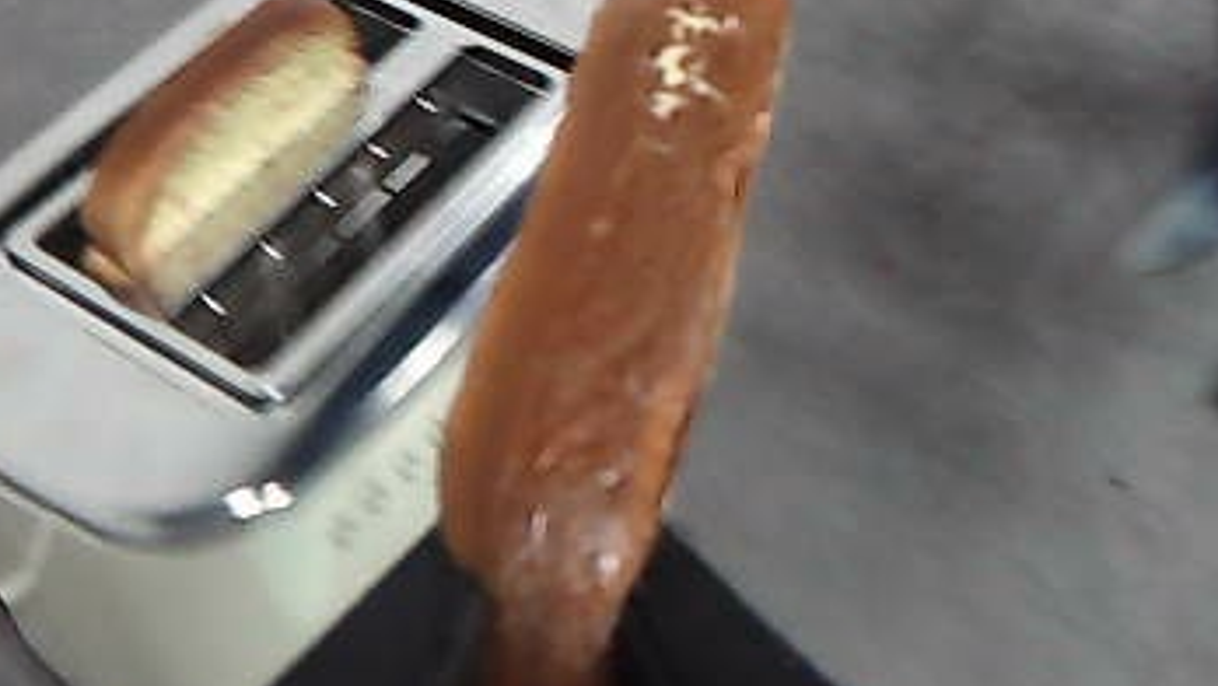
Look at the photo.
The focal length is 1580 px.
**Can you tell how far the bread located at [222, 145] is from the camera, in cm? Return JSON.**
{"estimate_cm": 45}

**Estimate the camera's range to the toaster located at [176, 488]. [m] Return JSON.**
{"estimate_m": 0.41}

